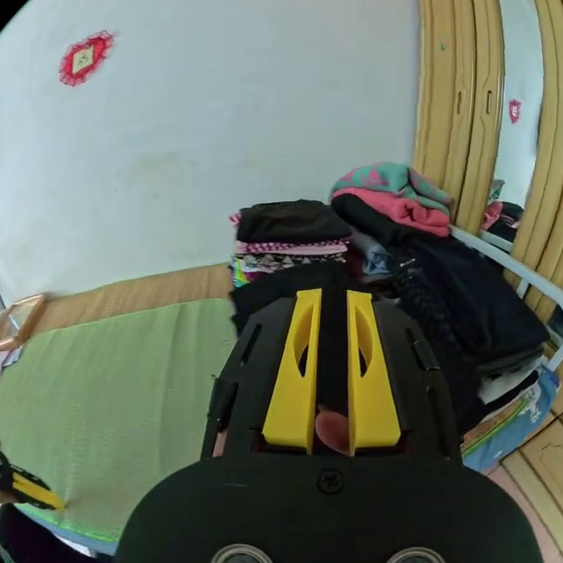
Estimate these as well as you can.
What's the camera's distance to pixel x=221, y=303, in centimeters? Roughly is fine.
88 cm.

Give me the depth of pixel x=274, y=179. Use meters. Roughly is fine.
0.98 m.

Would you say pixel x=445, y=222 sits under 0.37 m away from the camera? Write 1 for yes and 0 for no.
0

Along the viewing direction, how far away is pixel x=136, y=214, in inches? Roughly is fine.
38 in.

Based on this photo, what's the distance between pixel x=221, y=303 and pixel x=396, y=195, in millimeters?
712 mm.

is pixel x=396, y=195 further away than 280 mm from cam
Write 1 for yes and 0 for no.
1

